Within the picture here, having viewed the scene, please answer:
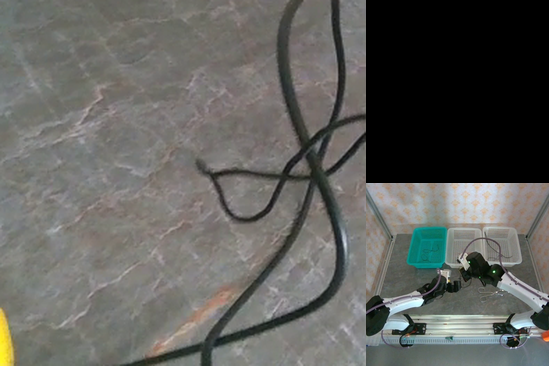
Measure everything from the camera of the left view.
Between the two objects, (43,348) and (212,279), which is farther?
(212,279)

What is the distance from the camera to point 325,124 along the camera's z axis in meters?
0.265

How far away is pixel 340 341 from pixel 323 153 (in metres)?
0.084

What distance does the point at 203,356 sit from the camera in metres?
0.206

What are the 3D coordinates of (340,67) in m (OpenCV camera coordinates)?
(0.084, -0.061, 0.280)

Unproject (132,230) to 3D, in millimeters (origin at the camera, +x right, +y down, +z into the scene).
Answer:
(-18, 17, 212)

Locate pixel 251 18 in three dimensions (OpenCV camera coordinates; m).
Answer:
(0.035, -0.083, 0.270)

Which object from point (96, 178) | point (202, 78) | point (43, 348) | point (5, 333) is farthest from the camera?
point (202, 78)

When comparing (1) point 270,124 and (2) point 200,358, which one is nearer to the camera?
(2) point 200,358

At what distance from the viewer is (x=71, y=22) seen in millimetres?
233

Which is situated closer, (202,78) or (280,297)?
(280,297)

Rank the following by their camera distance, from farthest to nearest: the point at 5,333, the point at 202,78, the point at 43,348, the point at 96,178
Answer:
the point at 202,78 → the point at 96,178 → the point at 43,348 → the point at 5,333

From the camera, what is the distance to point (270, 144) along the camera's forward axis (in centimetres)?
24.8

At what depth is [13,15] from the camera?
224 mm

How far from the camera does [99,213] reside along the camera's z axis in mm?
210

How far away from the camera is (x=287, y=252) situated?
0.765 feet

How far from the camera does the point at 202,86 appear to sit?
0.246 m

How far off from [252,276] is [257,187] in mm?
39

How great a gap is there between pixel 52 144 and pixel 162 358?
8.8 centimetres

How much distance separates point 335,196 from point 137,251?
9.9 cm

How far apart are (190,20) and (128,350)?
14.8 cm

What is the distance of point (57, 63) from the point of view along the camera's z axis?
0.736 ft

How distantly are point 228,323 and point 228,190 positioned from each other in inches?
2.13
